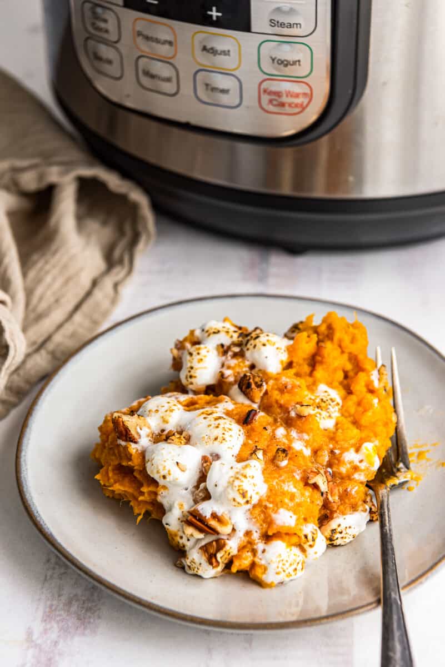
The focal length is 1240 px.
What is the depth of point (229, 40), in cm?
54.3
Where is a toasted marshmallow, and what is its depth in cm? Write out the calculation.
Pixel: (280, 561)
Edge pixels: (256, 553), (304, 570)
Span in the image = sqrt((304 - 256)**2 + (570 - 553)**2) = 51 px
Physical span ~ 1.8 cm
Distance from the camera = focal length * physical span / span in the image = 1240 * 1.8 / 51 = 43.8 cm
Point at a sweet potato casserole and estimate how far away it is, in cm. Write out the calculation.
Pixel: (254, 446)
Edge pixels: (134, 507), (385, 379)
Span in the image = sqrt((385 - 134)**2 + (507 - 379)**2) = 282 px
Physical span ~ 10.8 cm
Distance from the camera = focal length * physical span / span in the image = 1240 * 10.8 / 282 = 47.5 cm
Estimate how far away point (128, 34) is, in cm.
56.7
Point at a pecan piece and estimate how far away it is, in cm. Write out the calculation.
Pixel: (209, 522)
Edge pixels: (187, 516), (231, 527)
Span in the image = sqrt((231 - 187)**2 + (527 - 516)**2) = 45 px
Physical span ~ 1.7 cm
Distance from the camera = focal length * physical span / span in the image = 1240 * 1.7 / 45 = 46.8 cm
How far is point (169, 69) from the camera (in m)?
0.564
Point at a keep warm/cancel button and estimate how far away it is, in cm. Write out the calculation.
Pixel: (284, 96)
Edge pixels: (258, 94), (311, 98)
Span in the image = sqrt((311 - 258)**2 + (98 - 94)**2) = 53 px
Physical span ~ 2.4 cm
Distance from the camera = focal length * physical span / span in the image = 1240 * 2.4 / 53 = 56.2 cm
